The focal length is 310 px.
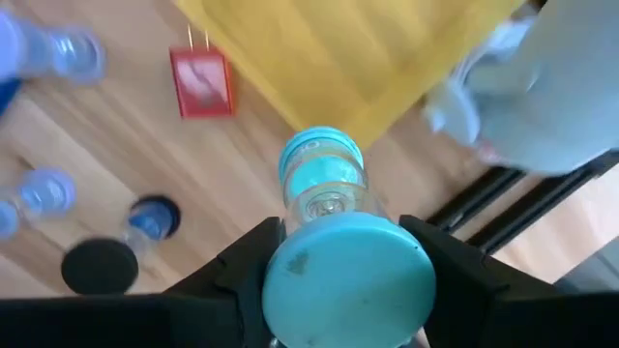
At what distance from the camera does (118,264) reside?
8.25 inches

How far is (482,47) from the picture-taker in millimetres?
241

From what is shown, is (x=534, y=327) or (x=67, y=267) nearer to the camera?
(x=534, y=327)

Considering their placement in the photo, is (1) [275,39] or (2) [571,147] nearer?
(2) [571,147]

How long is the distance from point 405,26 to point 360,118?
0.093 meters

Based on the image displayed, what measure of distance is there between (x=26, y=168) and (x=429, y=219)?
0.396 metres

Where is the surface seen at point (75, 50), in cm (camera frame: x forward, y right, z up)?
(24.3, -18.8, 9.7)

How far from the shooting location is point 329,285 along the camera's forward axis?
7.2 centimetres

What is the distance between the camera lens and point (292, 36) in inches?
10.87

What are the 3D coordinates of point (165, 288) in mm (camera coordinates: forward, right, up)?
(328, -158, -121)

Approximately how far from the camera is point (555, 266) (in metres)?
0.403

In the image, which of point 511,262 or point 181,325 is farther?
point 511,262

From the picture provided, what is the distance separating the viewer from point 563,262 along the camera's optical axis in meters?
0.403

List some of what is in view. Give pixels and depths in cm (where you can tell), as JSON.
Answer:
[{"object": "teal-capped sand timer", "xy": [324, 184]}, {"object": "yellow tray", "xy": [319, 48], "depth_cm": 28.3}]

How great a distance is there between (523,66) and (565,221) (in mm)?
279

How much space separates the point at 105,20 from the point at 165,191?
5.99 inches

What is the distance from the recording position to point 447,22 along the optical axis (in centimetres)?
29.0

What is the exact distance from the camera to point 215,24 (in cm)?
26.4
